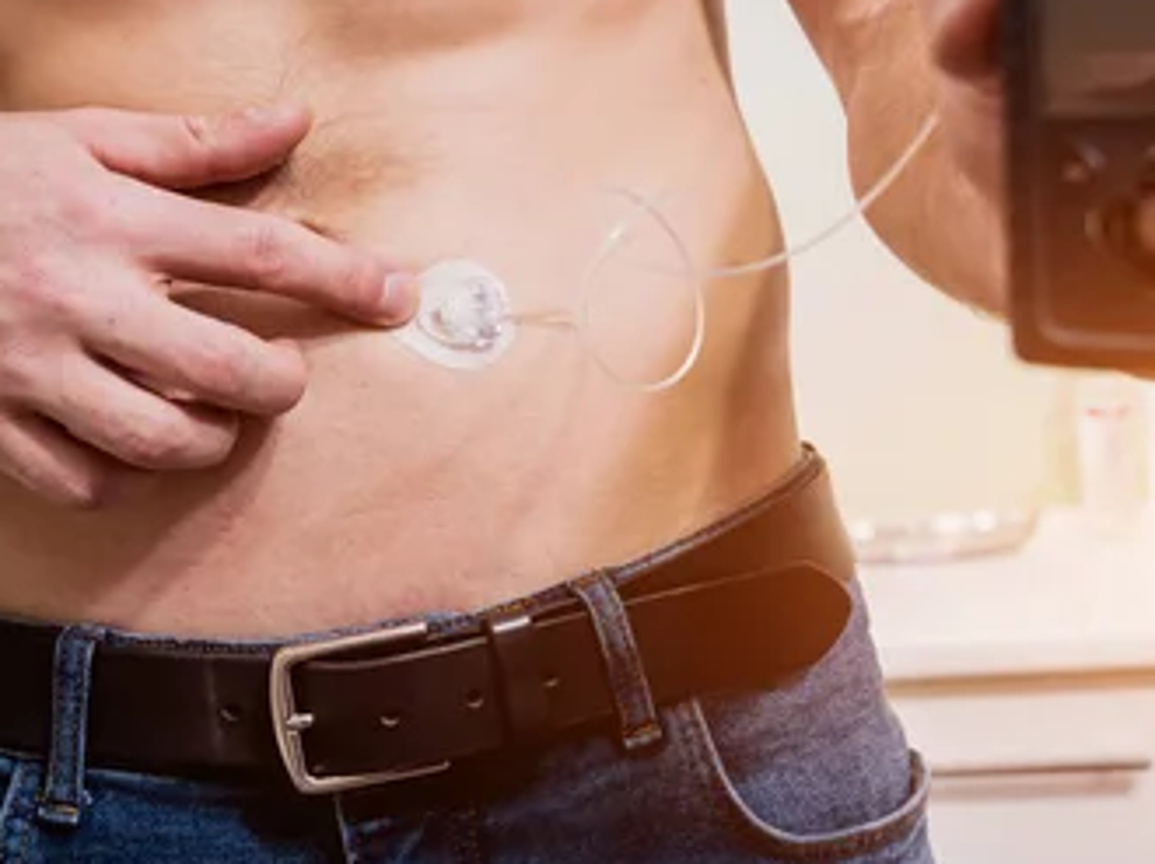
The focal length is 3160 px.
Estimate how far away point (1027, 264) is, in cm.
79.0
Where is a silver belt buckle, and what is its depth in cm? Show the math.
Position in the image: (306, 718)
Opposite edges: (316, 792), (344, 638)
Size in pixels = √((344 − 316)² + (792 − 638)²) = 157 px
True size ≈ 4.6 cm
Depth = focal length × true size ÷ size in pixels = 3160 × 4.6 ÷ 157 = 92.6 cm
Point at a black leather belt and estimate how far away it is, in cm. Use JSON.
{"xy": [365, 673], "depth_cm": 93.6}
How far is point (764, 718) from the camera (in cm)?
97.9
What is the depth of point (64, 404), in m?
0.93
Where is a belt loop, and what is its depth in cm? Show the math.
Position in the image: (68, 729)
Opposite edges: (57, 823), (78, 627)
Size in pixels = √((78 − 57)² + (823 − 627)²) = 197 px
True size ≈ 5.9 cm
Depth = focal length × true size ÷ size in pixels = 3160 × 5.9 ÷ 197 = 94.6 cm
